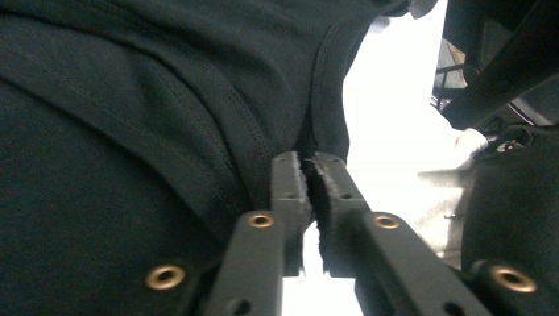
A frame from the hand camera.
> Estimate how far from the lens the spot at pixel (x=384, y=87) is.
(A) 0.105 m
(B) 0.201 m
B
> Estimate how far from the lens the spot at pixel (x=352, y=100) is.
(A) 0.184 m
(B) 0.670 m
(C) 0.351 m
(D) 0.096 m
A
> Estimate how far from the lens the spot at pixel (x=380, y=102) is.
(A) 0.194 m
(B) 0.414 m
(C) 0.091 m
A
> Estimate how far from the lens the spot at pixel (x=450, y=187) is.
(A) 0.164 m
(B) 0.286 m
B
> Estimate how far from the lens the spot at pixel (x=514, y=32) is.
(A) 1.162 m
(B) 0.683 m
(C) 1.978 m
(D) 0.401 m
D
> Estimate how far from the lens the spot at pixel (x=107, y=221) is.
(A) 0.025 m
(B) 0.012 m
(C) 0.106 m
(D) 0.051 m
C
